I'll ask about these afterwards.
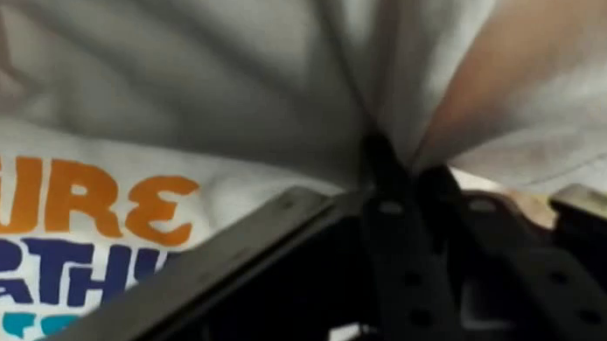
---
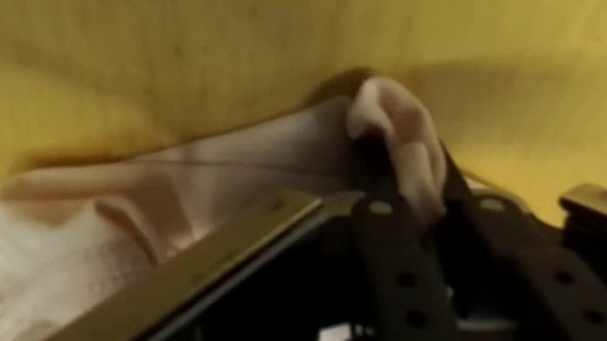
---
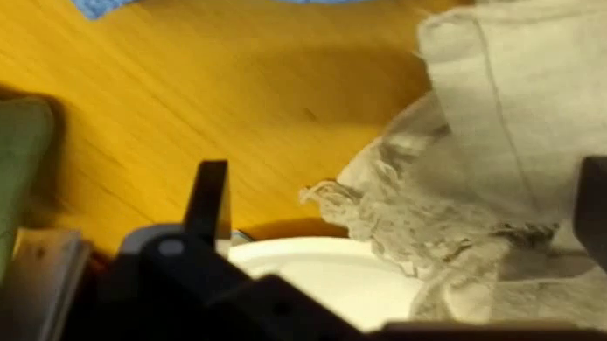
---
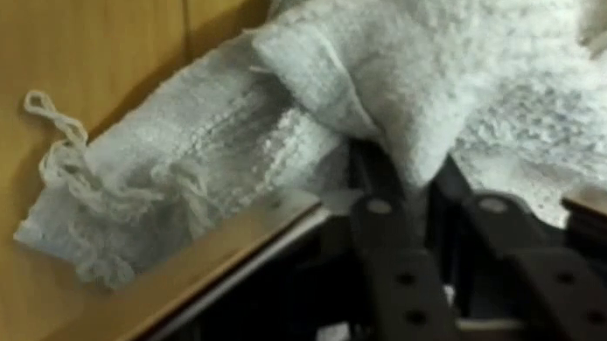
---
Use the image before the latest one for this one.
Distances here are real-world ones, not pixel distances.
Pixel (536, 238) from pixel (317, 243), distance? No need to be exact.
~0.09 m

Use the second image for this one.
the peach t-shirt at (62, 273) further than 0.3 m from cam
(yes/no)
no

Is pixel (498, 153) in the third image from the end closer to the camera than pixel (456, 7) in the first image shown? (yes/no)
no

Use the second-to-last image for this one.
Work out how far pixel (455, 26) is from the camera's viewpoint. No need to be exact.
~0.17 m

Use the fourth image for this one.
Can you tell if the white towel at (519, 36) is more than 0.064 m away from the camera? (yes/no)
yes

